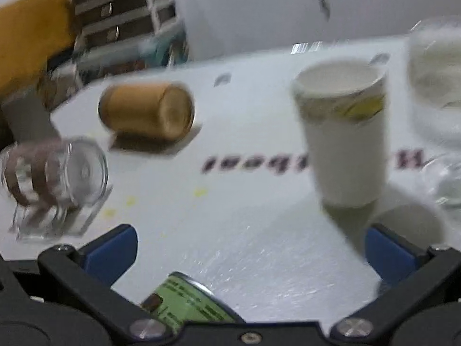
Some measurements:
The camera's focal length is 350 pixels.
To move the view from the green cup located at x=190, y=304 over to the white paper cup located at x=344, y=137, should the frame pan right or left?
right
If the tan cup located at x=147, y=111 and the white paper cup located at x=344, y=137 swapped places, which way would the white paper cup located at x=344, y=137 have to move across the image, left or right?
left
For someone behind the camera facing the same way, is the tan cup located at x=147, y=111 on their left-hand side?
yes
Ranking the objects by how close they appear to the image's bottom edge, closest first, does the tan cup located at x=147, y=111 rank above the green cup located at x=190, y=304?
no
